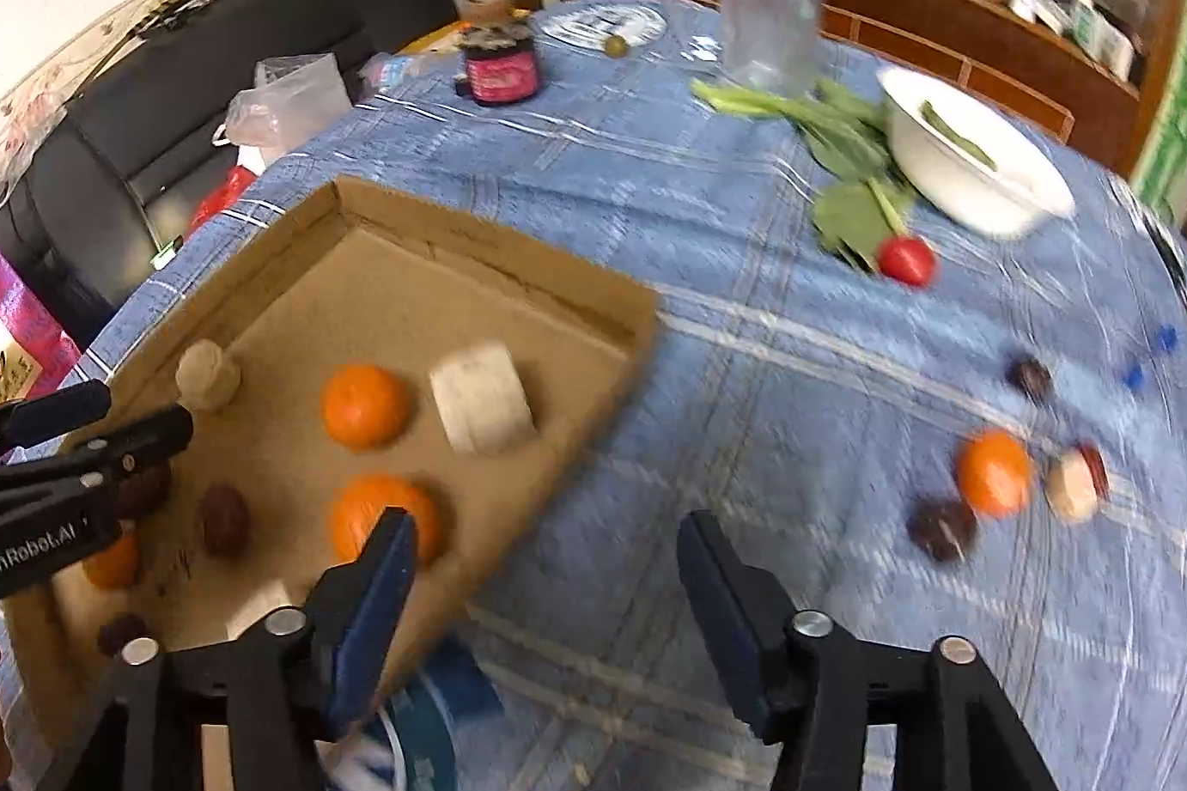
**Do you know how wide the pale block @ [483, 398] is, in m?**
0.030

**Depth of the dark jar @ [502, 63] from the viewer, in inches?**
13.2

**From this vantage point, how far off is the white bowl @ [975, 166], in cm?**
19.3

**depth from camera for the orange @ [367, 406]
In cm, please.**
18.7

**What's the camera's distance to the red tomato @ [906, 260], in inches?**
8.1

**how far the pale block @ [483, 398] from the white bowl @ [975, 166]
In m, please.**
0.277

